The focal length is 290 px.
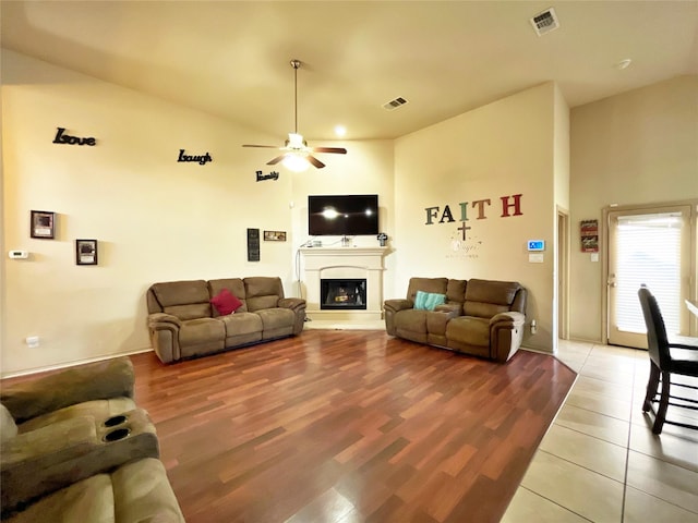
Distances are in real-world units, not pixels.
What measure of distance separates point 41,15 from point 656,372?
652cm

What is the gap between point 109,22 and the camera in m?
2.93

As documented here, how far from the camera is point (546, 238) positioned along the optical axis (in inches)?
158

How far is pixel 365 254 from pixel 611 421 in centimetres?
425

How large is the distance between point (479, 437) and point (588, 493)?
637mm

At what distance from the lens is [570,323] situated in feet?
15.4

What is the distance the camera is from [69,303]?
368cm

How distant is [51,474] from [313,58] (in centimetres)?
407

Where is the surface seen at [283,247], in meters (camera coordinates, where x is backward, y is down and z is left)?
(-5.89, -0.28, 1.35)

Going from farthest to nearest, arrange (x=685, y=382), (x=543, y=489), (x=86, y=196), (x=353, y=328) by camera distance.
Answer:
(x=353, y=328) → (x=86, y=196) → (x=685, y=382) → (x=543, y=489)

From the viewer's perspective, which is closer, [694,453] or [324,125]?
[694,453]

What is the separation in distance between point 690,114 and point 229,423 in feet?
21.3

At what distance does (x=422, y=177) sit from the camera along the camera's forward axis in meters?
5.48

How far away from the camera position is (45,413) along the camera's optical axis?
162 cm

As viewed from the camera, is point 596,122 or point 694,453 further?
point 596,122

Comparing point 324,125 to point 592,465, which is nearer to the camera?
point 592,465

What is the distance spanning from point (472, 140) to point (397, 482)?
4829 mm

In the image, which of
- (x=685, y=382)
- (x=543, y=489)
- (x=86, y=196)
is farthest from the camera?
(x=86, y=196)

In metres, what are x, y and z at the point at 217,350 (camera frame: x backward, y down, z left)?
(-4.06, 1.25, 1.85)

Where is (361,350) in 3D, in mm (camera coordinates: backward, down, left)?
(-4145, 1278, -180)

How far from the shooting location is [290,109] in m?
4.73

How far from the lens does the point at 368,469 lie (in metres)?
1.83

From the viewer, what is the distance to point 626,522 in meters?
1.46
